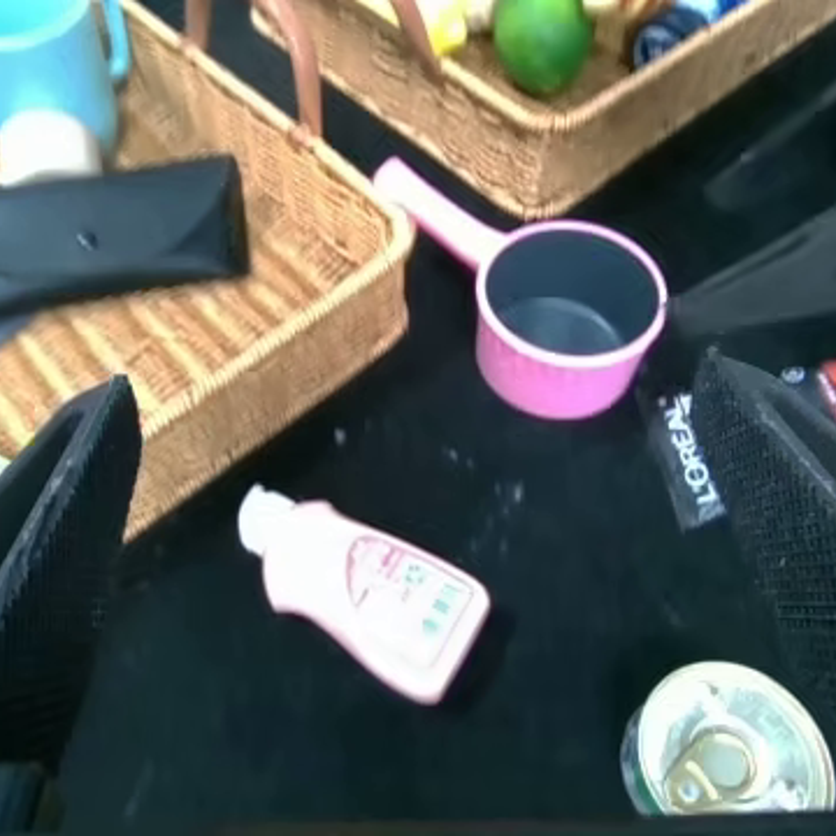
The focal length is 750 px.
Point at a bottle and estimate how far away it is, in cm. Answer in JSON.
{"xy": [370, 591], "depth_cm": 30.4}
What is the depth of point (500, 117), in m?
0.414
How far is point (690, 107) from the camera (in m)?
0.477
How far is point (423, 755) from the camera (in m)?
0.298
